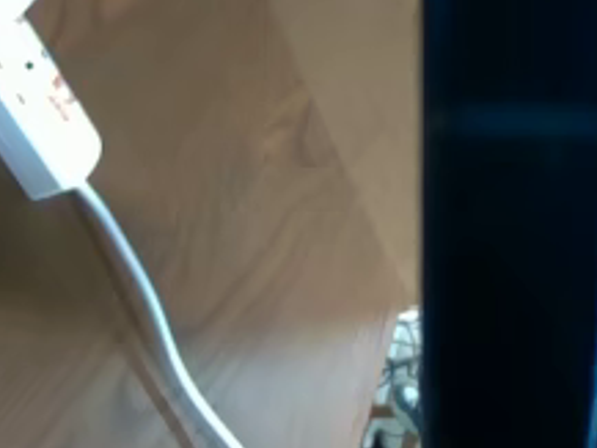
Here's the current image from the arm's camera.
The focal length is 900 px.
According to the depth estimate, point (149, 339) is 63 cm from the camera.
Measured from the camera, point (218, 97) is 81 cm away.
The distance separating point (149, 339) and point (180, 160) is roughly 16 cm.
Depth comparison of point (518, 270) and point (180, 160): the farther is point (180, 160).
